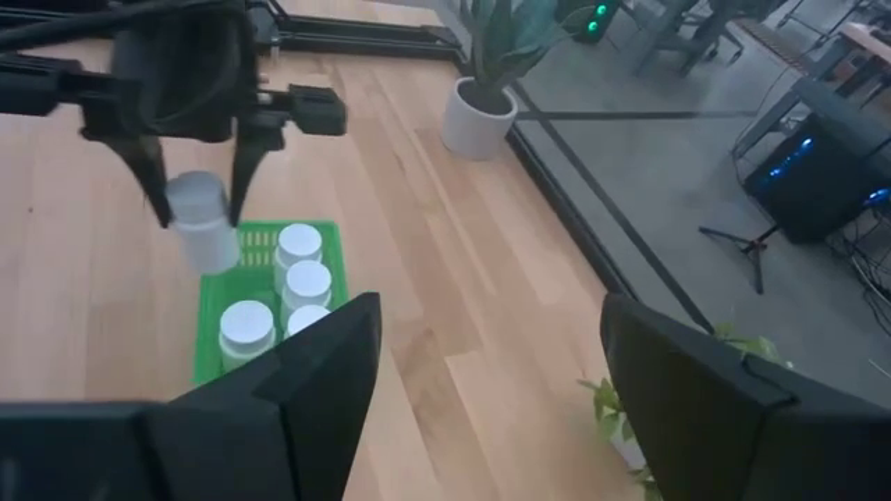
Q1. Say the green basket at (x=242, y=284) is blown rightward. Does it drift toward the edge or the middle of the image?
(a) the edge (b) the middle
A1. (b)

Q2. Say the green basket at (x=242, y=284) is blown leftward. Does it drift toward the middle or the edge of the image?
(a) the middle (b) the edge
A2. (b)

